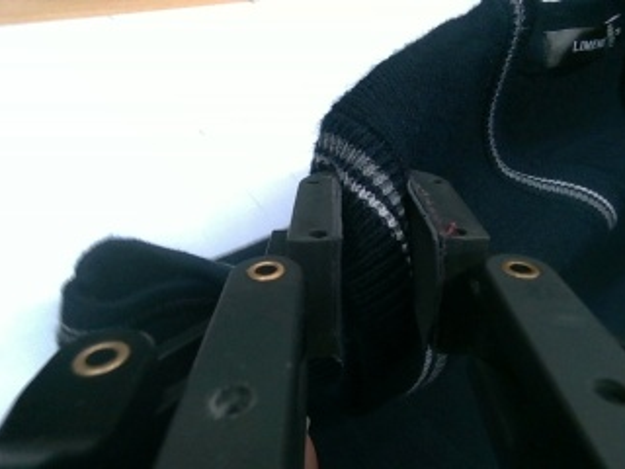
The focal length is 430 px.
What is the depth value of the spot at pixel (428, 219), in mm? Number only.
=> 92
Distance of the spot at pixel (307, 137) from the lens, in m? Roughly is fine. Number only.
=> 0.28
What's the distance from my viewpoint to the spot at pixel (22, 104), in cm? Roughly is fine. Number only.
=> 26
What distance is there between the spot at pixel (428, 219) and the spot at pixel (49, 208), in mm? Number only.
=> 195
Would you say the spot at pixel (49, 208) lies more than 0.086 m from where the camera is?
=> yes
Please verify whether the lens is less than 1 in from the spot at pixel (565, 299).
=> no
